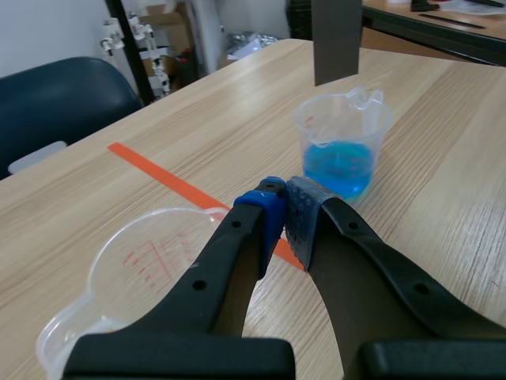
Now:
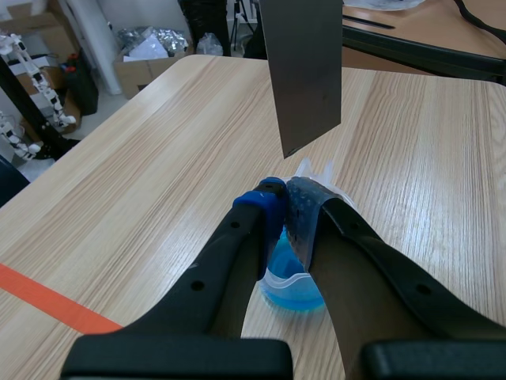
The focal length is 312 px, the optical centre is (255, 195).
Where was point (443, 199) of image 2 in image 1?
[485, 154]
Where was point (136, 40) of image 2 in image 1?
[241, 43]
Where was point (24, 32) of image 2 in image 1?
[154, 26]
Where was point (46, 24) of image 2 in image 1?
[172, 21]
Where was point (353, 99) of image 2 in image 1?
[424, 79]
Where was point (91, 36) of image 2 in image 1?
[205, 35]
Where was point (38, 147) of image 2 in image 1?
hidden
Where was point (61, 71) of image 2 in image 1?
[175, 62]
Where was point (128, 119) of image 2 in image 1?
[227, 75]
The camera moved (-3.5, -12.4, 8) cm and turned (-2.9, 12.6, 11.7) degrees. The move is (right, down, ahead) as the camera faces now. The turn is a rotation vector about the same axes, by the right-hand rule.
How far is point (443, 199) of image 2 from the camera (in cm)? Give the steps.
Same point in image 1: (485, 154)
Lens distortion: small
Without the rotation = (485, 154) rotated by (2.9, -12.6, -11.7) degrees = (382, 109)
Parallax in y = 109 − 199 = -90 px
Pixels from centre = 109 − 195 = -86 px
Depth = (focal length × move down − pixels from centre × move ahead) ÷ parallax = (312 × (-12.4) − (-86) × 8) ÷ (-90) = (-3868.8 − (-688)) ÷ (-90) = -3180.8 ÷ (-90) = 35.3 cm
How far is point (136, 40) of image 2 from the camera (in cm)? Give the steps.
Same point in image 1: (241, 43)
Lens distortion: small
Without the rotation = (241, 43) rotated by (2.9, -12.6, -11.7) degrees = (134, 29)
Parallax in y = 29 − 40 = -11 px
Pixels from centre = 29 − 195 = -166 px
Depth = (focal length × move down − pixels from centre × move ahead) ÷ parallax = (312 × (-12.4) − (-166) × 8) ÷ (-11) = (-3868.8 − (-1328)) ÷ (-11) = -2540.8 ÷ (-11) = 231.0 cm
